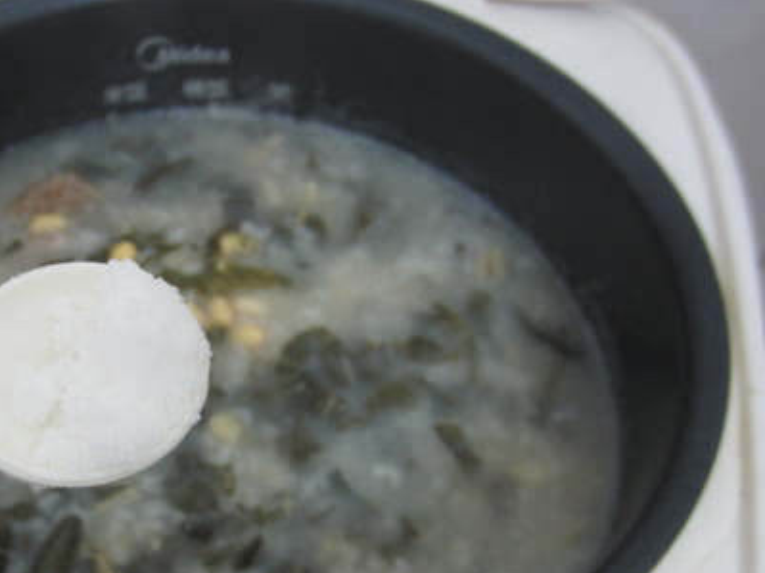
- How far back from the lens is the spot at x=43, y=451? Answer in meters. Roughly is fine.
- Looks like 0.36 meters.
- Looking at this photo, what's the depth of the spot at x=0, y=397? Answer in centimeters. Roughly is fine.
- About 37 centimeters.
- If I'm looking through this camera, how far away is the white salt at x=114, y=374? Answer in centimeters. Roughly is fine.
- About 36 centimeters.
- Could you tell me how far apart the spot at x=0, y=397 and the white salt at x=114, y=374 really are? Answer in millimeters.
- They're about 24 millimeters apart.
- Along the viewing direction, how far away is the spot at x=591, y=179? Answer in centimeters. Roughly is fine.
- Somewhere near 44 centimeters.
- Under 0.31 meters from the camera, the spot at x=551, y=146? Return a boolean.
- False
